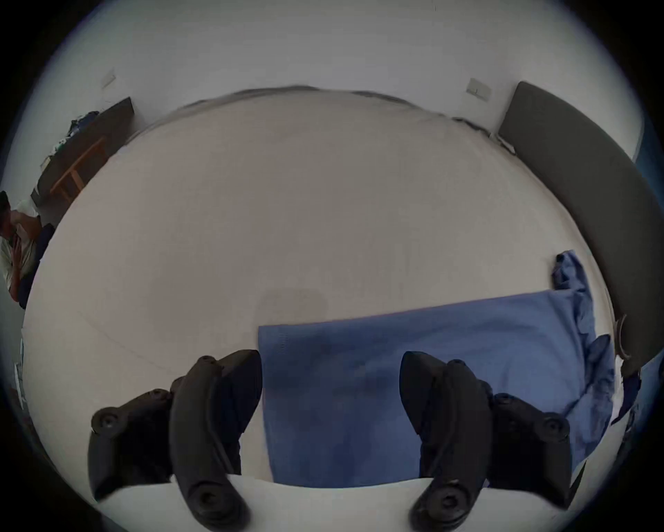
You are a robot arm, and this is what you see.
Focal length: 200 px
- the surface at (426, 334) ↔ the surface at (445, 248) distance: 0.102 m
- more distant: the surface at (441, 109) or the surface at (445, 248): the surface at (441, 109)
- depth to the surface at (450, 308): 0.148 m
